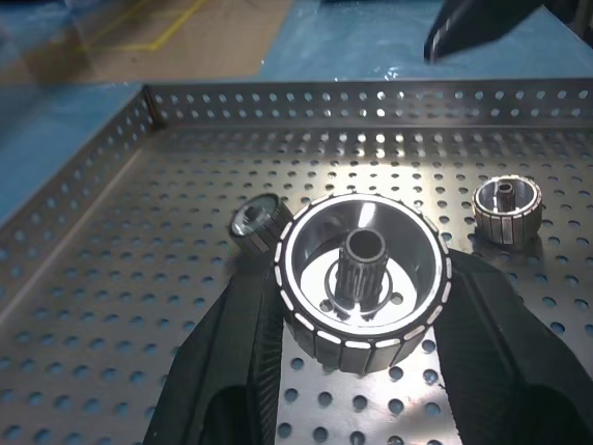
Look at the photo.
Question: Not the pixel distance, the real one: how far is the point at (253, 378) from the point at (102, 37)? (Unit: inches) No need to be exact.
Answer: roughly 27in

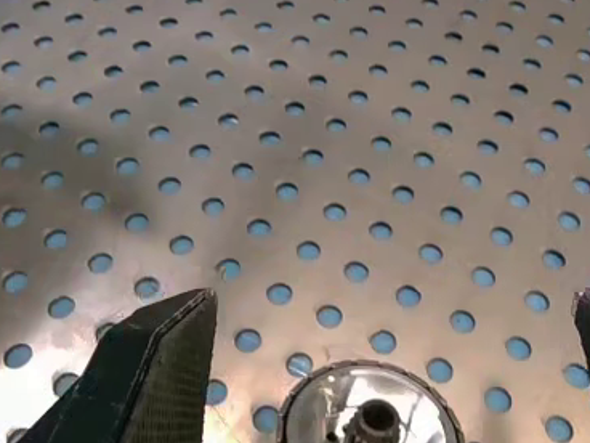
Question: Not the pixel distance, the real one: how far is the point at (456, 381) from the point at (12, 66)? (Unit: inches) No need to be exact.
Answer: roughly 7in

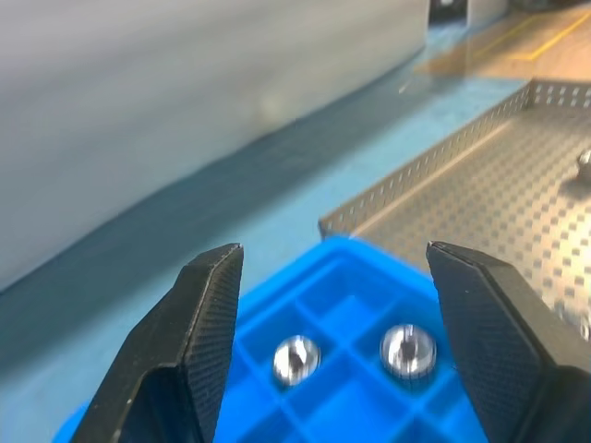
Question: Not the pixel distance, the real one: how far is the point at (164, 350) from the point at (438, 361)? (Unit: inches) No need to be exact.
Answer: roughly 8in

